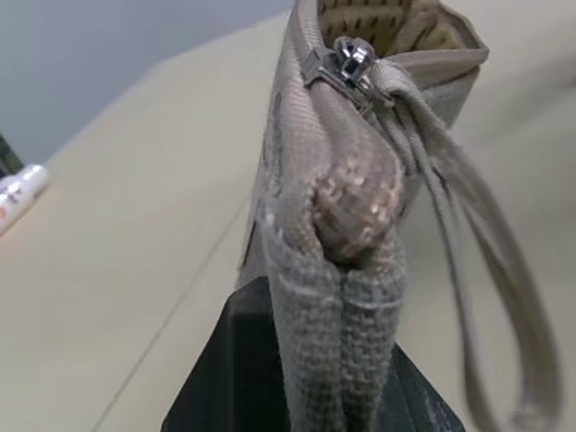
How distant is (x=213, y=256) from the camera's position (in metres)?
0.330

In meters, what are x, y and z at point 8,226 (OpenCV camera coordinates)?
(-0.267, 0.010, 0.539)

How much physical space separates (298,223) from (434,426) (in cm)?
2.9

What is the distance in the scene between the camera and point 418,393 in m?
0.071

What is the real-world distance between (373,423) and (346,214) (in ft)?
0.070

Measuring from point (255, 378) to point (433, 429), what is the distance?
2.1 cm

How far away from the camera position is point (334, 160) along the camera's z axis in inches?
2.57

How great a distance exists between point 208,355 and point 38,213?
52.4 cm

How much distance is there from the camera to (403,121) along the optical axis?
3.73 inches

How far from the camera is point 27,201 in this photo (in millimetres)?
566

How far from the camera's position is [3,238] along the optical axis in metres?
0.523

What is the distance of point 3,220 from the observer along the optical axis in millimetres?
534

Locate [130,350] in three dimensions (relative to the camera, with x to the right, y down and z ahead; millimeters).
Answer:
(-78, 67, 285)

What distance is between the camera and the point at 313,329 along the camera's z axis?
2.27 inches

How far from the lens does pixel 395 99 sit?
0.094 meters

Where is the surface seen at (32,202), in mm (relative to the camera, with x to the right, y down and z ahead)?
(-257, -14, 572)

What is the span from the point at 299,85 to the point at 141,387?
8.21 inches
